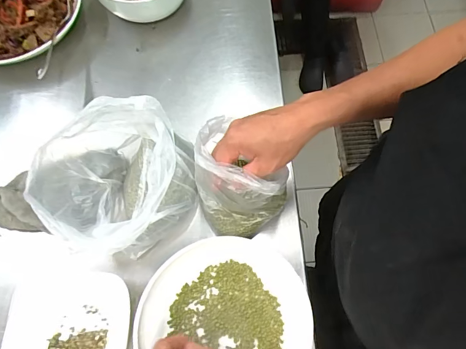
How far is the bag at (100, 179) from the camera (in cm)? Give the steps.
Edge pixels: (24, 195), (197, 195)
Real size ≈ 24.2 cm
Apparent size = 197 - 24 = 173 px
Focal length ≈ 340 px
Depth = focal length × real size / apparent size = 340 × 24.2 / 173 = 47.6 cm
